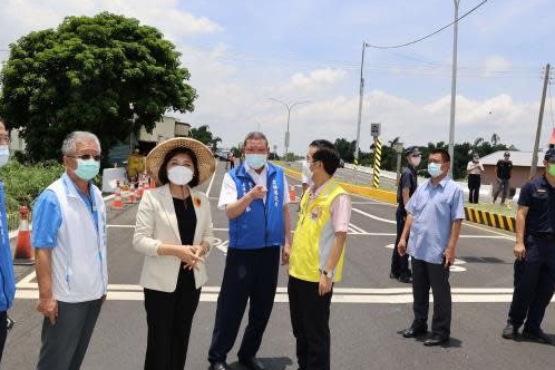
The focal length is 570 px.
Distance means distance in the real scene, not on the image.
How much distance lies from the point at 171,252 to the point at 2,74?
29.3 meters

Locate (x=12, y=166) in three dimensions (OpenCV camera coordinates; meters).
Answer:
(-8.85, -0.61, 19.28)

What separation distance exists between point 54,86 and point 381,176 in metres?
29.0

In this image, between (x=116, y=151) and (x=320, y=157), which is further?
(x=116, y=151)

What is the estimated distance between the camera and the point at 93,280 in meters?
3.47

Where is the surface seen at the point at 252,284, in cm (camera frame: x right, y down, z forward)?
(-20, 80, 451)

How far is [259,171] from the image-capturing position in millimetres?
4475

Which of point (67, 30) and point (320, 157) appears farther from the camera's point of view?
point (67, 30)

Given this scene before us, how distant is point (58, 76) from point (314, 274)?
27124 millimetres

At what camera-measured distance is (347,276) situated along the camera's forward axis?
8.33m

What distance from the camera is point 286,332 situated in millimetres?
5640

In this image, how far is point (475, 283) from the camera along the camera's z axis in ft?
26.6

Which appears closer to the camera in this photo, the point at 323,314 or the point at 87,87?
the point at 323,314

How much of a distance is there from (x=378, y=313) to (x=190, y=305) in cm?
317

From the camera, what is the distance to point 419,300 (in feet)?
18.3

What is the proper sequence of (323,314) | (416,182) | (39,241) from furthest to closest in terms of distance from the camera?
(416,182) > (323,314) > (39,241)

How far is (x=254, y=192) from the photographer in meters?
4.12

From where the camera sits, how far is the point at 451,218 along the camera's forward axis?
214 inches

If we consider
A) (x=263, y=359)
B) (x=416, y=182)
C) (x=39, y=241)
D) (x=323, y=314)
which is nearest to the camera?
(x=39, y=241)

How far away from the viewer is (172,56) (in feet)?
104

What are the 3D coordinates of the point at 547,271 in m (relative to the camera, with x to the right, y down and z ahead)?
(2.68, 0.86, 5.50)

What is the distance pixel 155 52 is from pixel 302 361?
95.3 ft

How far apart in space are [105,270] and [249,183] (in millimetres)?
1308
